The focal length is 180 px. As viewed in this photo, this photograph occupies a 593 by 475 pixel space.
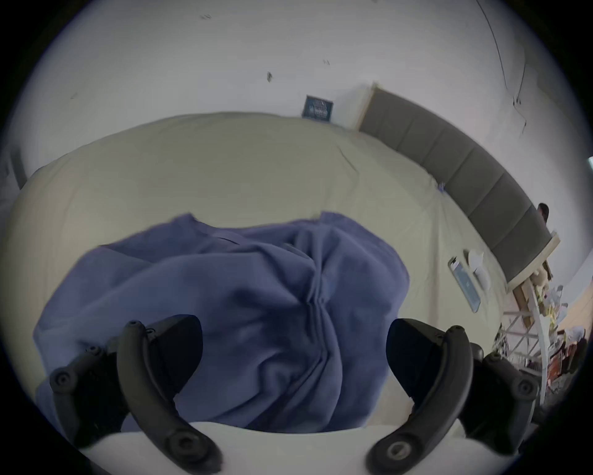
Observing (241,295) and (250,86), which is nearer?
(241,295)

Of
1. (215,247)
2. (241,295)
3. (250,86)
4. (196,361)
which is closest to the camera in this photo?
(196,361)

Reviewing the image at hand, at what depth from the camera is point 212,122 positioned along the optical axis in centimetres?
42.7

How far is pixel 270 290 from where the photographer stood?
0.371 ft

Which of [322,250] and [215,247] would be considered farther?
[215,247]

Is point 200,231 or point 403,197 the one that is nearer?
point 200,231

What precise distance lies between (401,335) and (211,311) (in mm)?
117

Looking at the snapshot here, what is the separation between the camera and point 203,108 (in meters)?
0.558

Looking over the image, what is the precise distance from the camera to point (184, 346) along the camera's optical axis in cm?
6.2

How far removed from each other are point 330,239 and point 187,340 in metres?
0.116

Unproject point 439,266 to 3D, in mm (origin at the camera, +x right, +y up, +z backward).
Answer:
(281, -56, -269)

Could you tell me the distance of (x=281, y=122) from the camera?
0.550 m

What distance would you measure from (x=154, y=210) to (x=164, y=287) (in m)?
0.138

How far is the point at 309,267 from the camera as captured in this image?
0.120m

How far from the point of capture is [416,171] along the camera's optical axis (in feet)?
1.872

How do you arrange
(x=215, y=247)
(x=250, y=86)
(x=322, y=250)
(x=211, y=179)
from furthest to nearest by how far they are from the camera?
(x=250, y=86) → (x=211, y=179) → (x=215, y=247) → (x=322, y=250)

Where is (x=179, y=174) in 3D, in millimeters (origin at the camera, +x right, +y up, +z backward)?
(-189, 104, -231)

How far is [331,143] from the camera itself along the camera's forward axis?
50.7cm

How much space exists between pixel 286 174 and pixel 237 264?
22.7cm

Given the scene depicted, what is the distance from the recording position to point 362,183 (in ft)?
1.200

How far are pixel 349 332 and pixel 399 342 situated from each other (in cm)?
4.1

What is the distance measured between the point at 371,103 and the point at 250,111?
0.665 meters

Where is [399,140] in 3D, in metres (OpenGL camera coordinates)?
(0.496, 0.470, -0.668)
